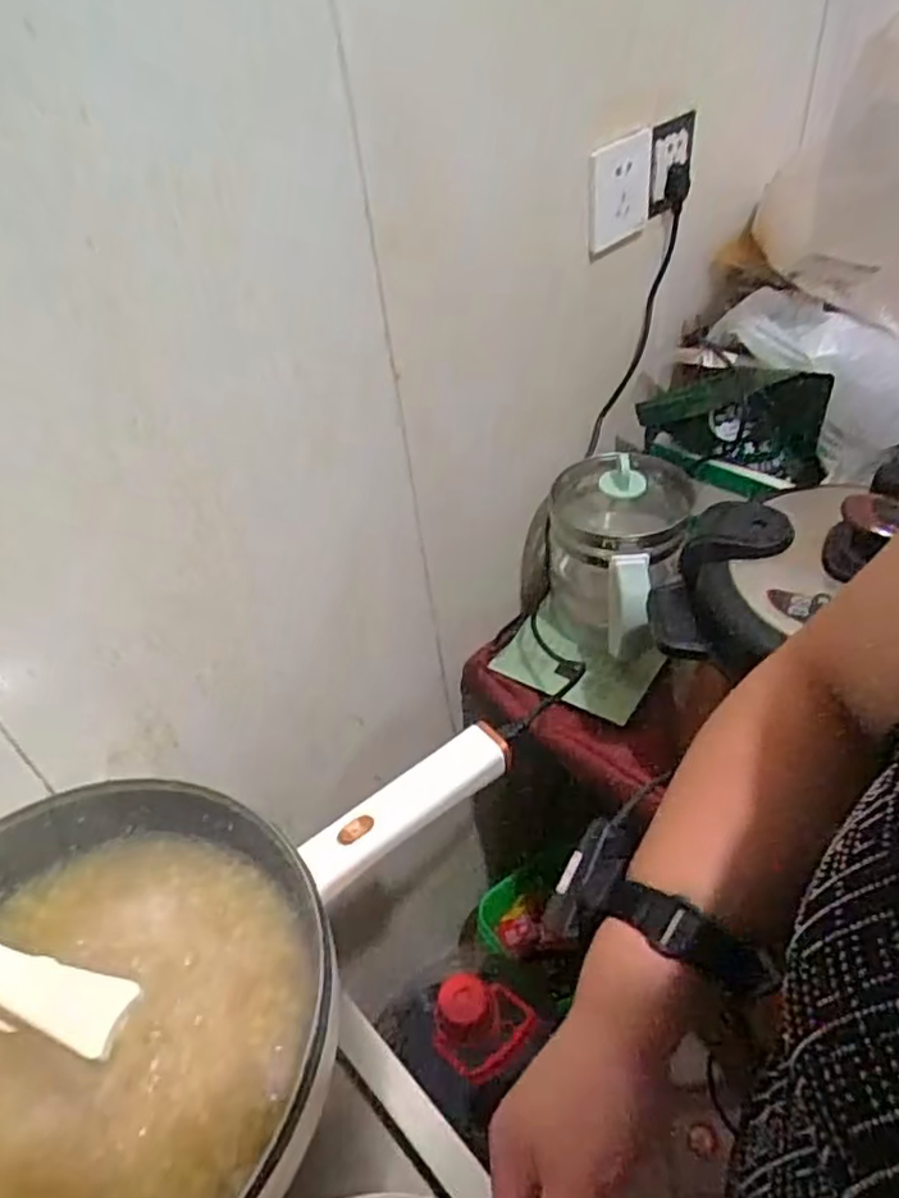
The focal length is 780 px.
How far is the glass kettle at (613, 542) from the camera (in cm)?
84.8
